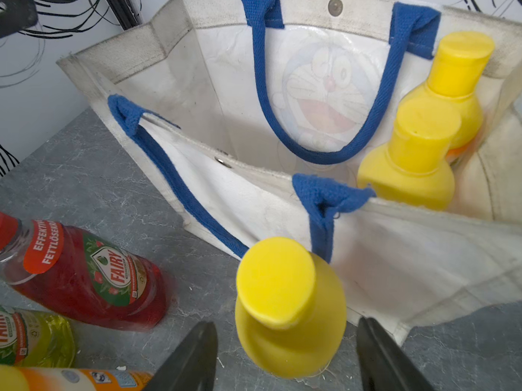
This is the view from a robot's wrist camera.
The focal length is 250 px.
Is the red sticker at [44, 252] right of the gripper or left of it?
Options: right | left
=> left
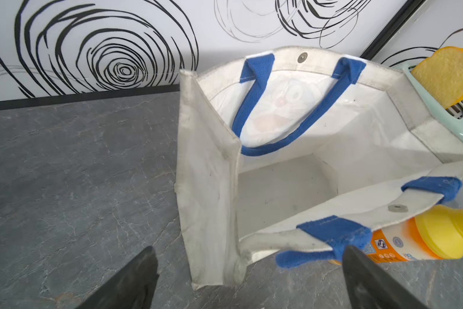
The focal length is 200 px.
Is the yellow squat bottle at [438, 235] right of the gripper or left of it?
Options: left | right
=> right
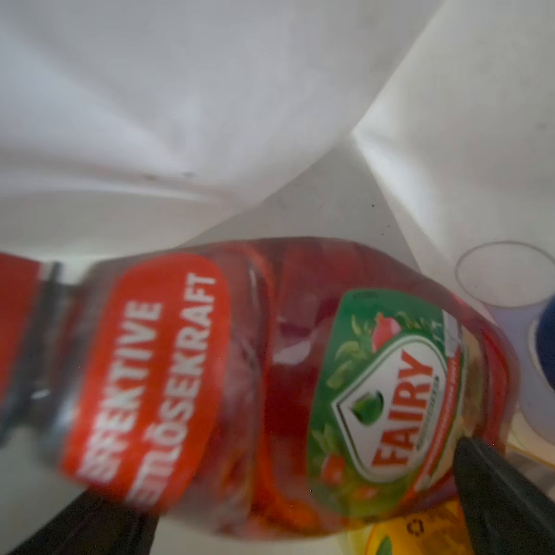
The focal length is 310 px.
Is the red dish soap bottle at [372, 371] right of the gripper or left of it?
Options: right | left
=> right
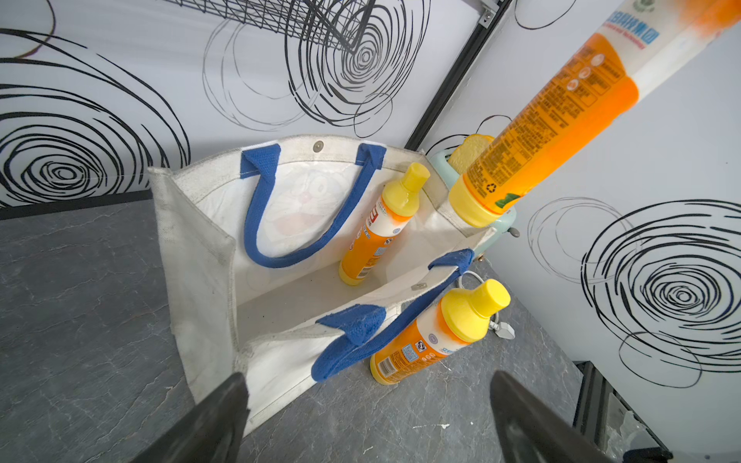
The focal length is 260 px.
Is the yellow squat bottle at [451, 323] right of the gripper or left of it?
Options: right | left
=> right
